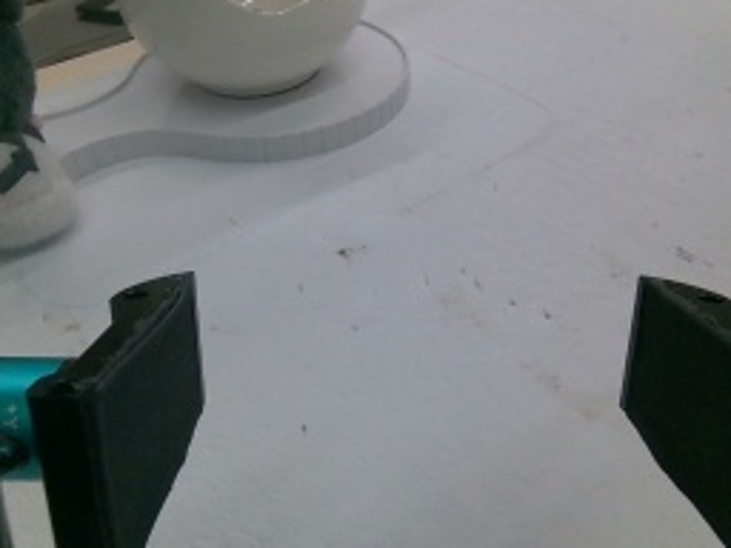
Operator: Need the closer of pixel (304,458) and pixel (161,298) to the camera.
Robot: pixel (161,298)
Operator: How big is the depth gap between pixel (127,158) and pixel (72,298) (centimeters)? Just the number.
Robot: 7.2
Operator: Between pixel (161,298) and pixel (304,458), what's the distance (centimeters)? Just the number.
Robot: 12.2
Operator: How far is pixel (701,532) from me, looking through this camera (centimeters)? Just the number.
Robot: 18.1
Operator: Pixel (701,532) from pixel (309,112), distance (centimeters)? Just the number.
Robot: 25.7
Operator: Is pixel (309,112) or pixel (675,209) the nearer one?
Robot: pixel (675,209)
